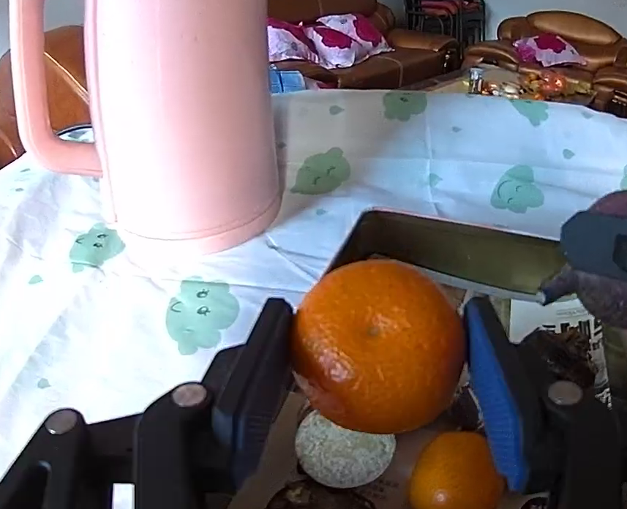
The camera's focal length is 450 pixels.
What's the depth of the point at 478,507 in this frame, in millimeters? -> 131 mm
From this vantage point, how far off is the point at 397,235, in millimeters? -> 270 mm
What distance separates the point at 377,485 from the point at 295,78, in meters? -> 1.546 m
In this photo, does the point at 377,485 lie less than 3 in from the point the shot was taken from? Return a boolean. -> False
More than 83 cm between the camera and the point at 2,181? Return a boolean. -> False
